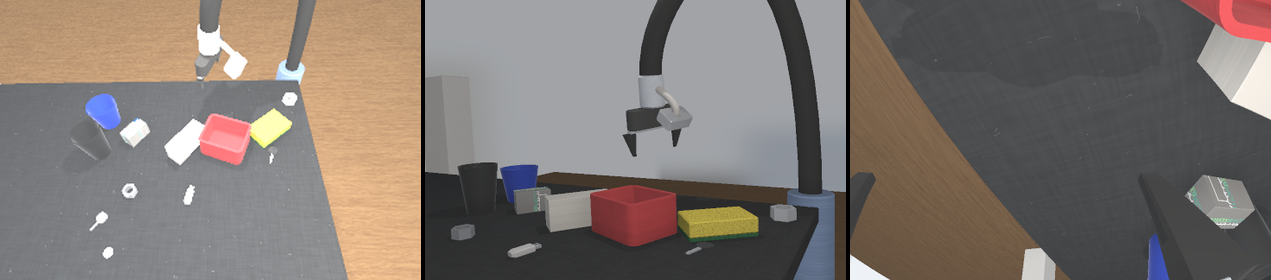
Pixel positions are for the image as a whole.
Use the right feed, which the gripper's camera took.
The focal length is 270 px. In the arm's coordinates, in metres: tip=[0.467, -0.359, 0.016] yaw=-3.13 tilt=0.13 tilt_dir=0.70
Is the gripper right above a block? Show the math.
Block: pixel (1266, 81)
Going straight down, the gripper lands at: (1030, 49)
Gap right in the picture ≈ 0.147 m
Gap up in the picture ≈ 0.019 m (measured in the arm's xy plane; from this camera angle, the point appears below the landing spot)
Picture right, in the arm's axes = (cos(yaw), sin(yaw)) = (cos(-3.13), sin(-3.13)) = (-1.000, -0.012)
Picture up, in the arm's axes = (-sin(yaw), cos(yaw)) = (0.012, -1.000)
Move = gap right · picture right + gap up · picture up = 0.147 · (-1.000, -0.012) + 0.019 · (0.012, -1.000) = (-0.147, -0.021) m
New position = tip + move = (0.467, -0.359) + (-0.147, -0.021) = (0.320, -0.380) m
Distance to move = √((-0.147)² + (-0.021)²) = 0.148 m
Lined up (within 0.02 m)? 0.148 ≥ 0.02, so no
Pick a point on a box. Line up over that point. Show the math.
Box: pixel (1221, 200)
Going straight down, the gripper lands at: (1030, 49)
Gap right in the picture ≈ 0.201 m
Gap up in the picture ≈ -0.127 m
Picture right, in the arm's axes = (cos(yaw), sin(yaw)) = (cos(-3.13), sin(-3.13)) = (-1.000, -0.012)
Picture up, in the arm's axes = (-sin(yaw), cos(yaw)) = (0.012, -1.000)
Move = gap right · picture right + gap up · picture up = 0.201 · (-1.000, -0.012) + (-0.127) · (0.012, -1.000) = (-0.203, 0.125) m
New position = tip + move = (0.467, -0.359) + (-0.203, 0.125) = (0.264, -0.234) m
Distance to move = √((-0.203)² + 0.125²) = 0.238 m
Lined up to begin with (within 0.02 m)? 0.238 ≥ 0.02, so no
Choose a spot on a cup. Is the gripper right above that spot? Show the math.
Cup: pixel (1257, 247)
Going straight down, the gripper lands at: (1030, 49)
Gap right in the picture ≈ 0.286 m
Gap up in the picture ≈ -0.188 m
Picture right, in the arm's axes = (cos(yaw), sin(yaw)) = (cos(-3.13), sin(-3.13)) = (-1.000, -0.012)
Picture up, in the arm's axes = (-sin(yaw), cos(yaw)) = (0.012, -1.000)
Move = gap right · picture right + gap up · picture up = 0.286 · (-1.000, -0.012) + (-0.188) · (0.012, -1.000) = (-0.288, 0.185) m
New position = tip + move = (0.467, -0.359) + (-0.288, 0.185) = (0.179, -0.174) m
Distance to move = √((-0.288)² + 0.185²) = 0.342 m
Lined up (within 0.02 m)? 0.342 ≥ 0.02, so no
